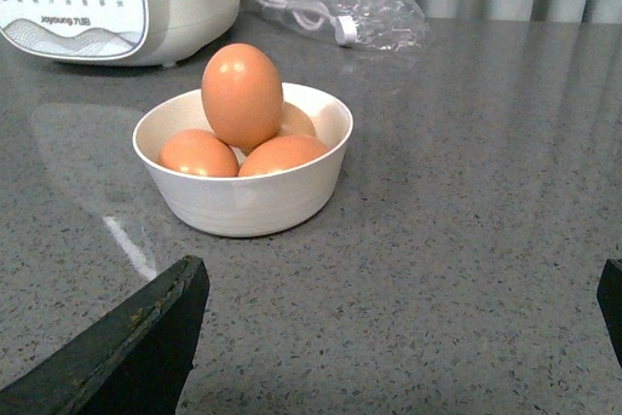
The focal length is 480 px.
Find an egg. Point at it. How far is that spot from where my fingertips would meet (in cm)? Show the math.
Where the fingertips would meet: pixel (393, 271), depth ≈ 10.0 cm
Egg: pixel (194, 151), depth ≈ 25.1 cm
Forward = object depth - fingertip depth = 25.1 - 10.0 = 15.1 cm
Right of the fingertips ≈ -9.2 cm
Down from the fingertips ≈ -2.8 cm
Distance = √(forward² + right² + down²) = √(15.1² + (-9.2)² + (-2.8)²) = 17.9 cm
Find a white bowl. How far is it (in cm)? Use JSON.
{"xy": [261, 205], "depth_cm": 23.5}
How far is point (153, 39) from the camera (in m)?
0.420
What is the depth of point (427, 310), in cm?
21.7
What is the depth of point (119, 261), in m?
0.238
